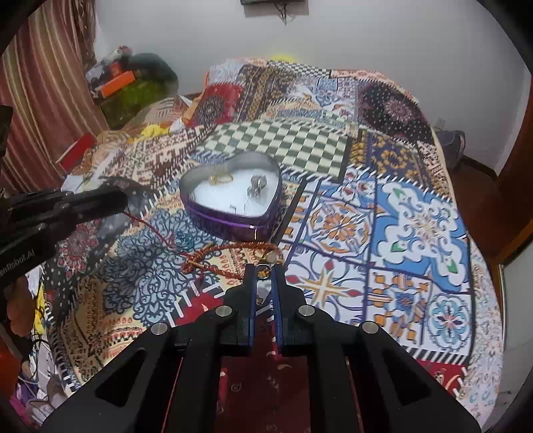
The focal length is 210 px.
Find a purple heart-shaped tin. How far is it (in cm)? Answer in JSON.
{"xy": [233, 220], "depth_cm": 15.8}
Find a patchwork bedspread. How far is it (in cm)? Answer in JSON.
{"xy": [400, 216], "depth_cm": 18.2}
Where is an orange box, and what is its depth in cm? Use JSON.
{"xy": [117, 83], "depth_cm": 97.7}
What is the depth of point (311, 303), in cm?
13.0
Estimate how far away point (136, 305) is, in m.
0.13
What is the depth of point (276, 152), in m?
0.26
